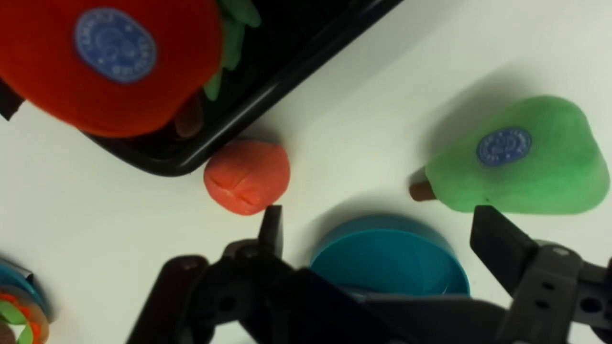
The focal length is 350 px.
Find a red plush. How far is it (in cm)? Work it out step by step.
Location: (247, 173)
Opposite edges: (203, 177), (289, 177)
Apparent span = 289 − 203 = 86 px
Physical span ≈ 5.1 cm
Depth = focal length × physical span ÷ apparent span = 350 × 5.1 ÷ 86 = 20.8 cm
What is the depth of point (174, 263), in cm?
10.7
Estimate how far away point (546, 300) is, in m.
0.086
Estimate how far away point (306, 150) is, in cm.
23.7
